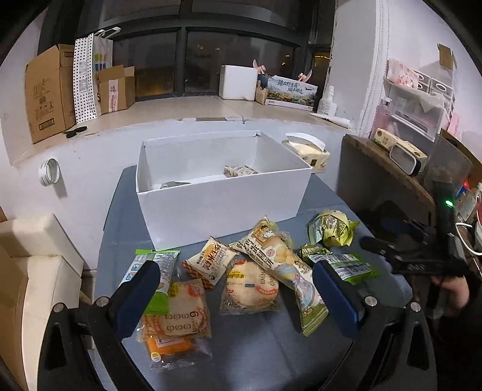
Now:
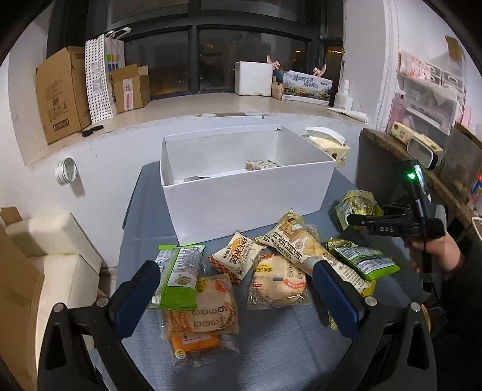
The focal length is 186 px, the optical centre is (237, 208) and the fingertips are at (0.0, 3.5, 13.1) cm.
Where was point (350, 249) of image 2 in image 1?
[324, 257]
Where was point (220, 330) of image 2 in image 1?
[192, 335]
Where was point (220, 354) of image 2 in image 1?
[194, 357]
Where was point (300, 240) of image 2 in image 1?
[271, 247]
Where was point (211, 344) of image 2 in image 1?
[184, 347]
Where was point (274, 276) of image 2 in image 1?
[246, 283]
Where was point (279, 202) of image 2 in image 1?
[255, 209]
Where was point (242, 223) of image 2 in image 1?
[217, 229]
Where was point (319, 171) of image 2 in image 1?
[295, 178]
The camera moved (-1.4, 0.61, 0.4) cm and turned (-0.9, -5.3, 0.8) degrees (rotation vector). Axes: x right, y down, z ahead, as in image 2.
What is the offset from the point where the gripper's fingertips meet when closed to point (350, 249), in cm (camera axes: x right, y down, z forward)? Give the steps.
Match in image 1: (324, 257)
Lens distortion: too large to triangulate
Estimated depth: about 22.9 cm
Right of the camera: about 16.4 cm
Down from the camera: about 6.0 cm
From the fingertips = (right, down, depth) - fingertips = (16.4, 6.0, 22.9) - (0.0, 3.5, 13.1) = (16.4, 2.5, 9.8) cm
Between the fingers? no
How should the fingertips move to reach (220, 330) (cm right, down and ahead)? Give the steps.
Match in image 1: (192, 335)
Lens distortion: too large to triangulate
Estimated depth: about 17.8 cm
Right of the camera: about -2.0 cm
Down from the camera: about 14.0 cm
From the fingertips = (right, down, depth) - fingertips = (-2.0, 14.0, 17.8) - (0.0, 3.5, 13.1) = (-2.0, 10.5, 4.7) cm
Between the fingers? no
